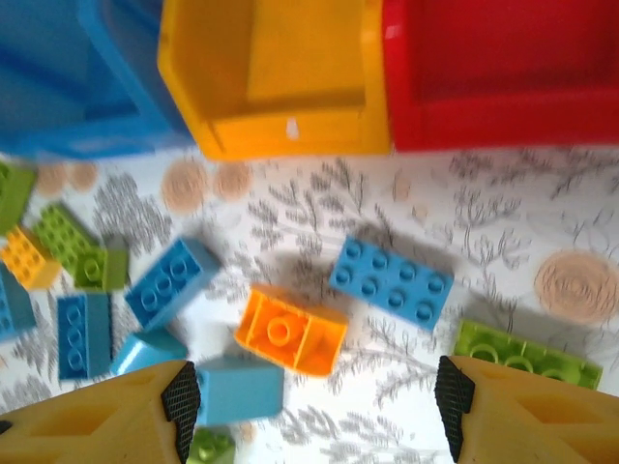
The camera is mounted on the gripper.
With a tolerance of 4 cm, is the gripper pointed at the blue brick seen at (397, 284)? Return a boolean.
False
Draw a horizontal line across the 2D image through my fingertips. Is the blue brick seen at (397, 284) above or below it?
Above.
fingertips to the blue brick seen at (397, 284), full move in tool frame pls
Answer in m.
0.046 m right / 0.043 m down / 0.106 m forward.
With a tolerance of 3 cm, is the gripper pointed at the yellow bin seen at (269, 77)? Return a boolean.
False
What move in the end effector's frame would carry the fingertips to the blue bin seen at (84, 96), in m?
0.196 m left / 0.041 m up / 0.274 m forward.
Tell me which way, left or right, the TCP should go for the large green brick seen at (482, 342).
Right.
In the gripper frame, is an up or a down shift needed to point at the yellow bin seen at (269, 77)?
Up.
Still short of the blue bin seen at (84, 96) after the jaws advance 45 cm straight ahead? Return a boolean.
False
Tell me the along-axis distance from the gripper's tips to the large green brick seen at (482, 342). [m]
0.079 m.
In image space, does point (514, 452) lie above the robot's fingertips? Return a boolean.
False.
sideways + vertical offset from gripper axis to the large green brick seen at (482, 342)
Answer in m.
0.086 m right / 0.060 m down.
